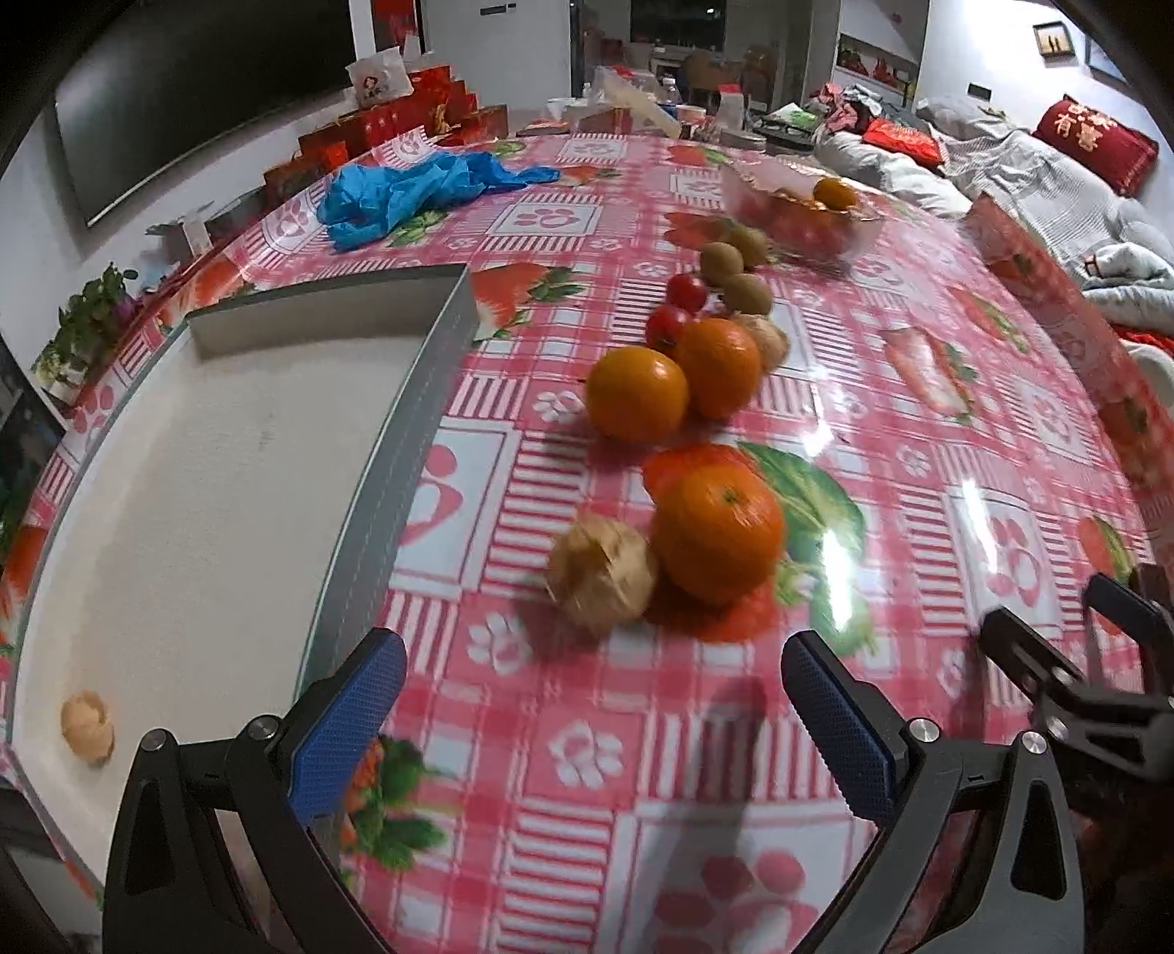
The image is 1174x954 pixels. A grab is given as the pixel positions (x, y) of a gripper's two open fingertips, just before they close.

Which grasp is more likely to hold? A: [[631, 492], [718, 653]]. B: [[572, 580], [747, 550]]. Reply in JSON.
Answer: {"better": "A", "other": "too_narrow"}

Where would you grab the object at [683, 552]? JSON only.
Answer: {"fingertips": [[630, 492], [701, 649]]}

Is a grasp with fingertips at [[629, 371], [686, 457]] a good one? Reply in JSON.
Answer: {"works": true}

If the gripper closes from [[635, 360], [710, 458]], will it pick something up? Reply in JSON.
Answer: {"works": true}

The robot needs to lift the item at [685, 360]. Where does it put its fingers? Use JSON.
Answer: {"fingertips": [[648, 341], [749, 465]]}

